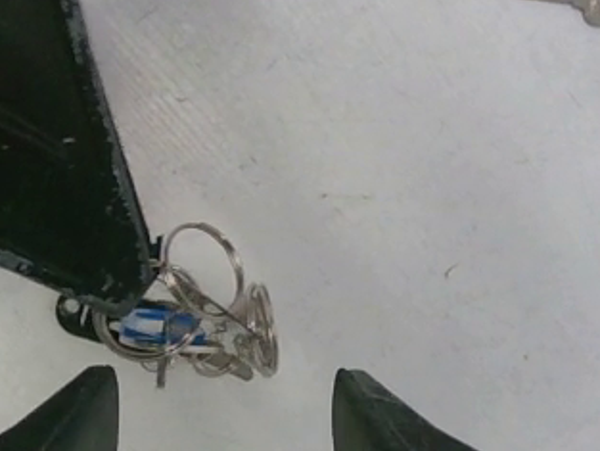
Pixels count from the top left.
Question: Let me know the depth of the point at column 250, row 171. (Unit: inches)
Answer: about 12.4 in

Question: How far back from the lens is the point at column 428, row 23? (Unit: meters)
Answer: about 0.330 m

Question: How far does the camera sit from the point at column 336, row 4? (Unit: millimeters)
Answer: about 321 mm

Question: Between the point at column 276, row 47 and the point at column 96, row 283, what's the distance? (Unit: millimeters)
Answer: about 188 mm

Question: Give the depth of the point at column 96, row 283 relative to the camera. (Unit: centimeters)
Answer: about 15.0 cm

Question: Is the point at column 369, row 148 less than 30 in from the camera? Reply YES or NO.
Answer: YES

